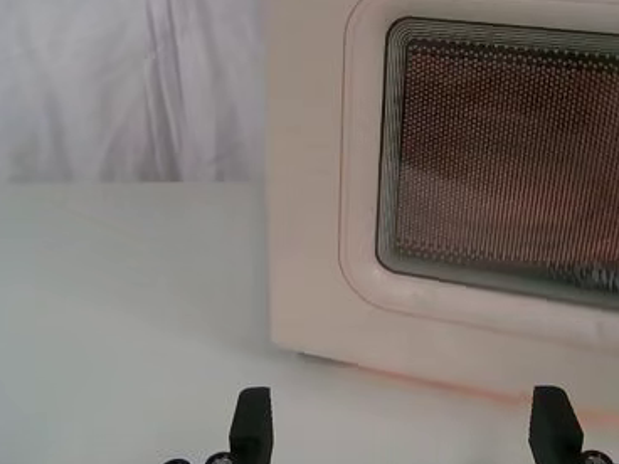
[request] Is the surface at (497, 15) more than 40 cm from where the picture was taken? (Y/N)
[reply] N
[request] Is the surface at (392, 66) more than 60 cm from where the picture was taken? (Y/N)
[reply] N
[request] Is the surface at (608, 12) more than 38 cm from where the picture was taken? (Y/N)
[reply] N
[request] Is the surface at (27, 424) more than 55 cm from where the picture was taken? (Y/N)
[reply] N
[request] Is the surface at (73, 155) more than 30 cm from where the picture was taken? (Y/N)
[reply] Y
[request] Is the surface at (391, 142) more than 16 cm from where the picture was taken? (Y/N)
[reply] Y
